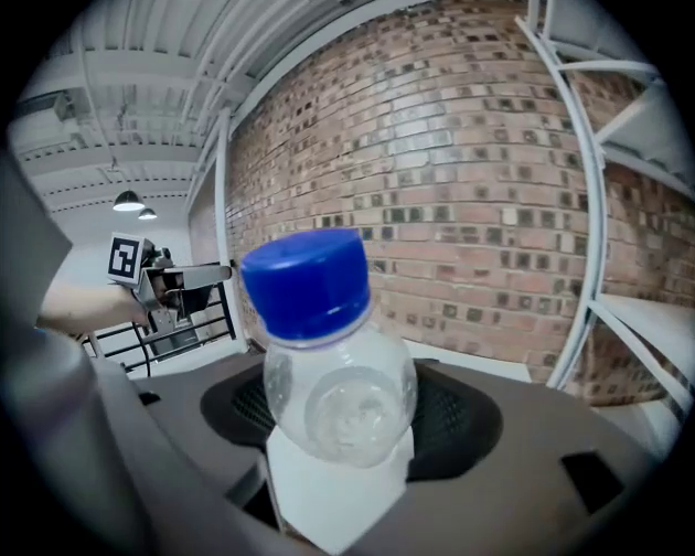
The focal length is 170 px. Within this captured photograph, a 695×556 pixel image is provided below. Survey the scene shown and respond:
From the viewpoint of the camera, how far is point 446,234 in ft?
1.506

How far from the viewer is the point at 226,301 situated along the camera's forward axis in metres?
1.506

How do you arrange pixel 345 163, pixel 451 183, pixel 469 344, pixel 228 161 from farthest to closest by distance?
pixel 228 161 → pixel 345 163 → pixel 469 344 → pixel 451 183

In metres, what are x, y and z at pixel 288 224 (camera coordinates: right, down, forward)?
(-0.336, -0.304, 0.890)

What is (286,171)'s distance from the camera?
819mm

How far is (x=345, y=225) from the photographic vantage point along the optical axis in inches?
26.29

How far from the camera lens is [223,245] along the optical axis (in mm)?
1314

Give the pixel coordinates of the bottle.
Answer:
(330, 356)

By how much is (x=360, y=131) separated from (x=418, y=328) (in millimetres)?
793

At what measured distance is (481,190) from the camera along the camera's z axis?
0.368 metres

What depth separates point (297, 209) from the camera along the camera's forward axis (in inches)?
32.43

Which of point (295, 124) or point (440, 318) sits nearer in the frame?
point (440, 318)

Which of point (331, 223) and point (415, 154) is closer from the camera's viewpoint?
point (415, 154)

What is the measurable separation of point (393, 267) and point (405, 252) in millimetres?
72

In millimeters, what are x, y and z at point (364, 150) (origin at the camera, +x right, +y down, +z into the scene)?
(67, -488, 540)

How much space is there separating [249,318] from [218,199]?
1.239 metres

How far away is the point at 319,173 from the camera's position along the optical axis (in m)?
0.688

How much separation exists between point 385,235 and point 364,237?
87 millimetres
